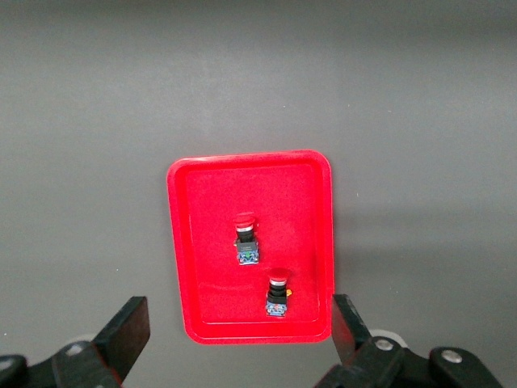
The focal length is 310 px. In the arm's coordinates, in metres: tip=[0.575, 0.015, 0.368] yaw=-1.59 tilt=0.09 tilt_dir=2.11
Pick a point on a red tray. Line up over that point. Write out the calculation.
Red tray: at (284, 186)
Where the gripper would land: (271, 203)
Offset right in the image ~ 0.021 m
Offset up in the image ~ 0.029 m
Image right, in the arm's axes = (cos(yaw), sin(yaw)) = (cos(-1.59), sin(-1.59)) = (-0.019, -1.000)
Image up, in the arm's axes = (-sin(yaw), cos(yaw)) = (1.000, -0.019)
Move = offset right * image right + offset up * image up = 0.021 * (-0.019, -1.000) + 0.029 * (1.000, -0.019) = (0.029, -0.022) m
Target = tip + move = (0.575, 0.015) + (0.029, -0.022) = (0.604, -0.007) m
Distance to move = sqrt(0.029**2 + (-0.022)**2) = 0.036 m
Lined up already (within 0.02 m)? 0.036 >= 0.02, so no
